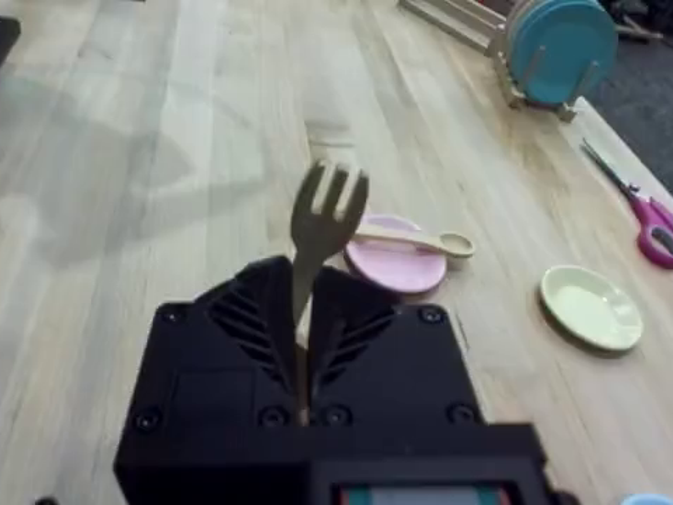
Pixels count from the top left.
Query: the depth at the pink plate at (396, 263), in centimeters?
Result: 39.5 cm.
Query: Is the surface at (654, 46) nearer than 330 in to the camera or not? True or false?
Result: True.
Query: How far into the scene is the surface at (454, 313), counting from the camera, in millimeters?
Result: 381 mm.
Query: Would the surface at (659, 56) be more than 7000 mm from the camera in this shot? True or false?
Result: False.
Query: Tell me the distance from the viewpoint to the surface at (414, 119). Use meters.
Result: 0.567 m.
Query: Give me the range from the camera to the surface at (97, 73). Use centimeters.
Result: 48.4 cm.
